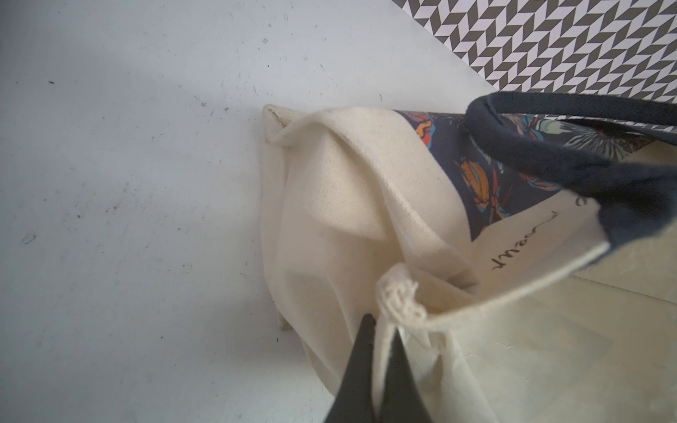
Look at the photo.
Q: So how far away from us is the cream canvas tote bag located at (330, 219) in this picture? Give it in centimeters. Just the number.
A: 11.0
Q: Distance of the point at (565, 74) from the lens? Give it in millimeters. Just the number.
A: 486
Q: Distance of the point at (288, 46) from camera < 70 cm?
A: Yes.
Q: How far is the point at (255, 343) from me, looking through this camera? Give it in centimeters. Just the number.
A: 16.6
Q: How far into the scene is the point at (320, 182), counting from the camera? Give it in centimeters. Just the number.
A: 10.8
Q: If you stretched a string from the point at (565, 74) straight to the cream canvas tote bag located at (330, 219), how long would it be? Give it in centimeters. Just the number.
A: 65.1
